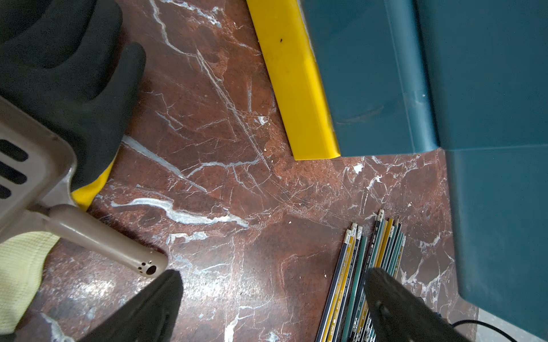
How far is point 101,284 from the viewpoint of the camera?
0.525ft

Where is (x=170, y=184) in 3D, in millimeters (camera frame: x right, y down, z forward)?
(-97, 13, 183)

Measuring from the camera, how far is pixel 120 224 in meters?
0.166

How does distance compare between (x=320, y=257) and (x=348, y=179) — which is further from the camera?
(x=348, y=179)

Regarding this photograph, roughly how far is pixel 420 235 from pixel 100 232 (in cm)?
50.2

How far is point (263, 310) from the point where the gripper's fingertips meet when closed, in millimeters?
171

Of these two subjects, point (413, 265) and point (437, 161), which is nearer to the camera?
point (413, 265)

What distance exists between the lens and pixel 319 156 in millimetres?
194

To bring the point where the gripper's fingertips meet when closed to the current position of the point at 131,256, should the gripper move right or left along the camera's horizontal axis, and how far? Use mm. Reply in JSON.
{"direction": "left", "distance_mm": 117}

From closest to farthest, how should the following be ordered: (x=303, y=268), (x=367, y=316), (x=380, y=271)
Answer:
(x=380, y=271) → (x=303, y=268) → (x=367, y=316)

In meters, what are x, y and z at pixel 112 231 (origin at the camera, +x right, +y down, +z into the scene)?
(-0.128, 0.046, 0.153)

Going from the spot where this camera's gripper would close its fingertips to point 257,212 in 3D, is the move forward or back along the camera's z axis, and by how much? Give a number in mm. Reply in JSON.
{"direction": "forward", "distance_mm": 129}

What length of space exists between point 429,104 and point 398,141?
0.082 feet

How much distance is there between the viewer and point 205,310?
198 millimetres

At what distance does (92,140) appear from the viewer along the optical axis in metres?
0.141

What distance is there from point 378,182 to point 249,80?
0.259 m

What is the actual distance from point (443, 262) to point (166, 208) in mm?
572

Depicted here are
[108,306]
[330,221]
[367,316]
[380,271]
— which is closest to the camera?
[380,271]

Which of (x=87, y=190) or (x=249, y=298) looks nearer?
(x=87, y=190)

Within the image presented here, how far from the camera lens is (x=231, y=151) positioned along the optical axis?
211 millimetres

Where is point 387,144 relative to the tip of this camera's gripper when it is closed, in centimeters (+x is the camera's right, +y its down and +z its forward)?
(7.9, -6.7, 3.7)

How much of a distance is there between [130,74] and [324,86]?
0.153m

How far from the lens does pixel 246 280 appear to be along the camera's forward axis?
218mm

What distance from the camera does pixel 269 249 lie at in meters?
0.232

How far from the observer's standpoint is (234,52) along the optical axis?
0.694ft

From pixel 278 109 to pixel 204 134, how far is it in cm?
9.3

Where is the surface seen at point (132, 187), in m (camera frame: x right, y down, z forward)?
(-0.124, 0.014, 0.170)
